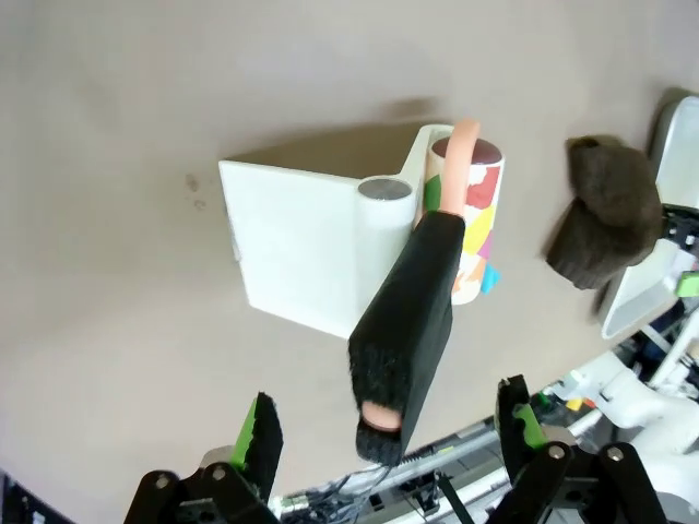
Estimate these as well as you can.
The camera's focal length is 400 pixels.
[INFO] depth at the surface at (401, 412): 5.0 inches
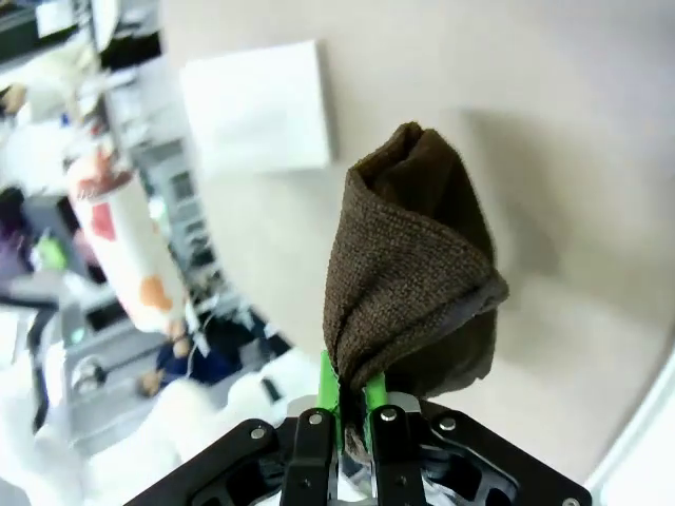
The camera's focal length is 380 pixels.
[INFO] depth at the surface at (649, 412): 5.6 inches
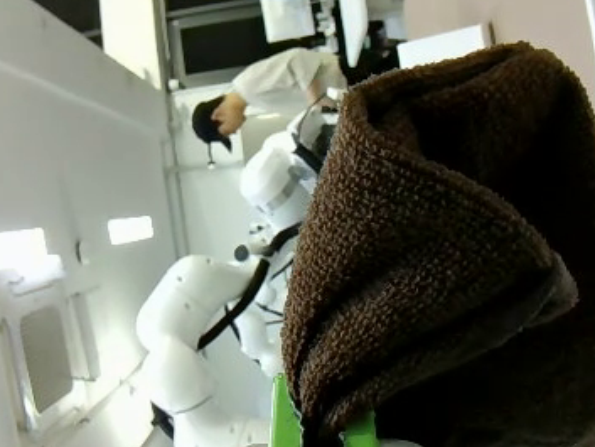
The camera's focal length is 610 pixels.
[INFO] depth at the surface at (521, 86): 4.5 inches
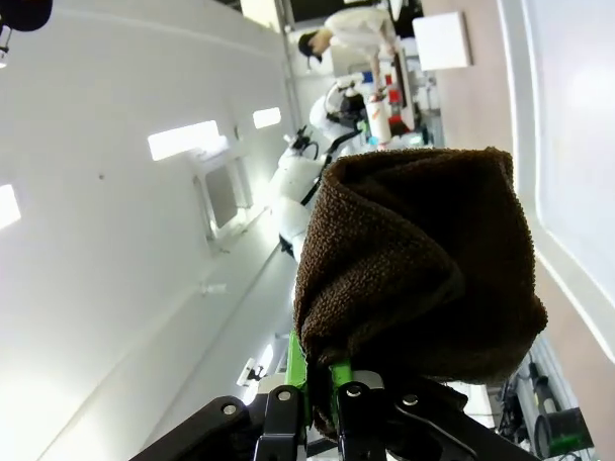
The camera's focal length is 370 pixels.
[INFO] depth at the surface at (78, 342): 63.0 inches
